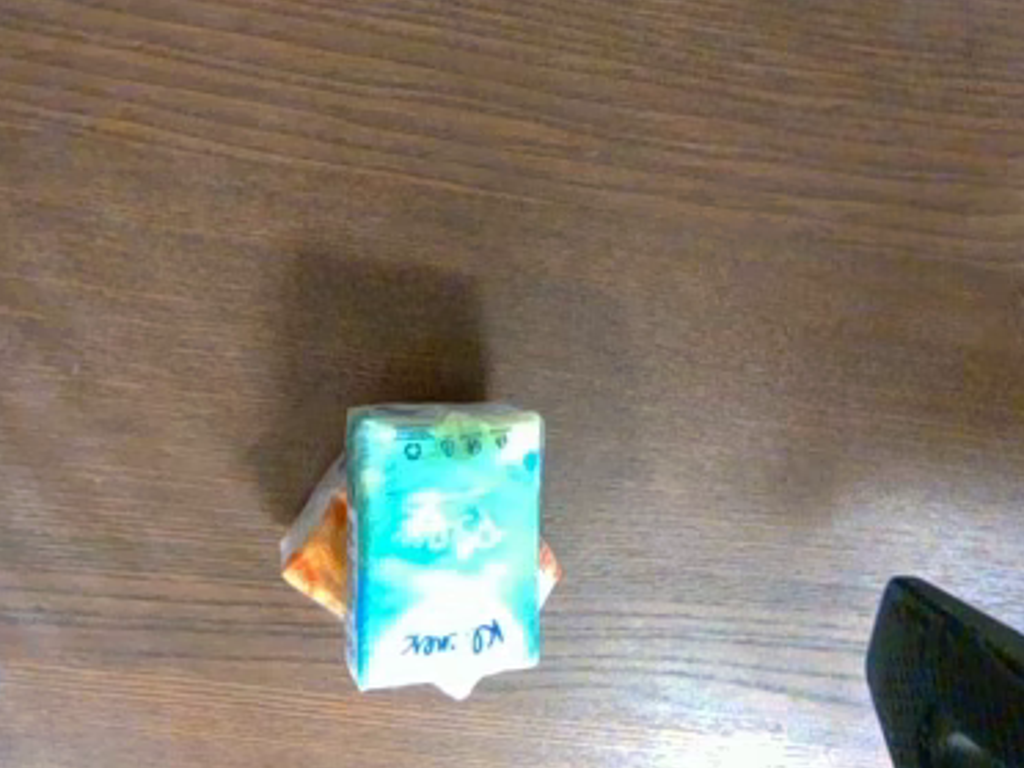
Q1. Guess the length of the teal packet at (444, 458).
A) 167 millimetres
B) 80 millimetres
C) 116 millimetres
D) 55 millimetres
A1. B

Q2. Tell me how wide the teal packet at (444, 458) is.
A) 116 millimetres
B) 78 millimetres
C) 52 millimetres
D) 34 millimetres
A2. C

